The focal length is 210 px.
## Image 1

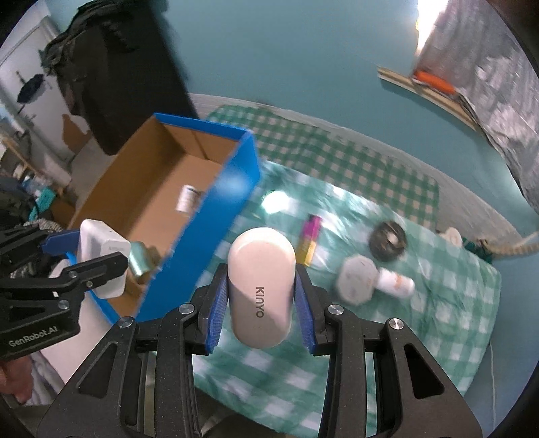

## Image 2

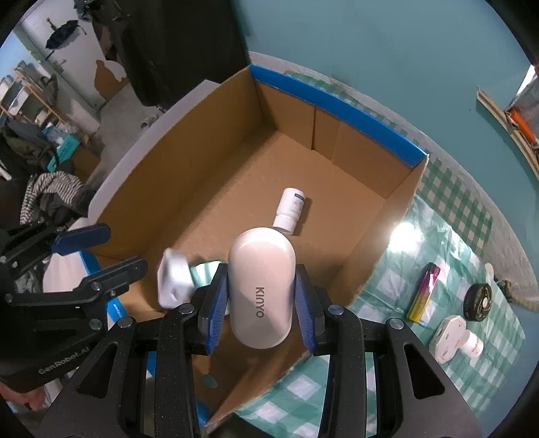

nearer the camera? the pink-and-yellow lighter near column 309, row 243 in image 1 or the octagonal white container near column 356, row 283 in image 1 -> The octagonal white container
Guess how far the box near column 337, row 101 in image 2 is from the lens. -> About 17 centimetres
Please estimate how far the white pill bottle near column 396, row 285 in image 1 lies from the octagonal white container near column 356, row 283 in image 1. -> About 6 centimetres
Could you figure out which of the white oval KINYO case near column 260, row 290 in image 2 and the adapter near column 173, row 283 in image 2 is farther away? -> The adapter
